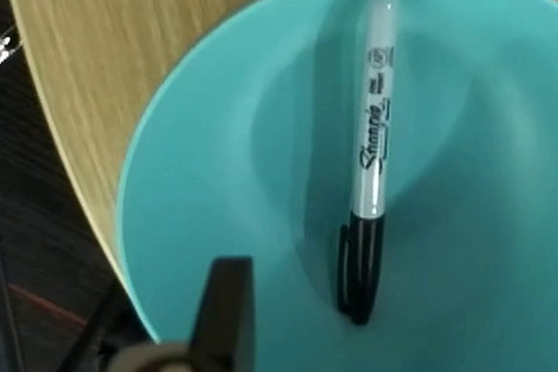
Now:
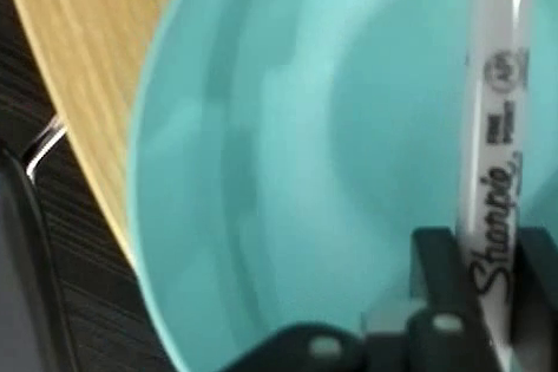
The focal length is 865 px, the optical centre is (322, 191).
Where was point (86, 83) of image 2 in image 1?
[69, 95]
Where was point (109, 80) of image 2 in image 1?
[86, 95]
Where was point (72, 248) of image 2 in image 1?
out of view
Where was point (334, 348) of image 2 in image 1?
on the gripper
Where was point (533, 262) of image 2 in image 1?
on the gripper
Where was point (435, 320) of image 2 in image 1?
on the gripper
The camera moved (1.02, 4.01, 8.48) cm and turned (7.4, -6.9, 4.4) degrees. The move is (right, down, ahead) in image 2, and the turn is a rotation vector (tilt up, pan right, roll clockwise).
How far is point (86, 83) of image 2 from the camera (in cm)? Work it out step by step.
Match in image 1: (69, 95)
Lens distortion: small
Without the rotation = (69, 95) rotated by (-7.4, 6.9, -4.4) degrees = (178, 223)
Parallax in y = 223 − 83 = 140 px
Pixels from centre = 223 − 191 = 32 px
Depth = (focal length × move down − pixels from centre × move ahead) / parallax = (865 × 4.01 − 32 × 8.48) / 140 = (3468.65 − 271.36) / 140 = 3197.29 / 140 = 22.8 cm
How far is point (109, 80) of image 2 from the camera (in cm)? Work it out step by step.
Match in image 1: (86, 95)
Lens distortion: small
Without the rotation = (86, 95) rotated by (-7.4, 6.9, -4.4) degrees = (194, 222)
Parallax in y = 222 − 80 = 142 px
Pixels from centre = 222 − 191 = 31 px
Depth = (focal length × move down − pixels from centre × move ahead) / parallax = (865 × 4.01 − 31 × 8.48) / 142 = (3468.65 − 262.88) / 142 = 3205.77 / 142 = 22.6 cm
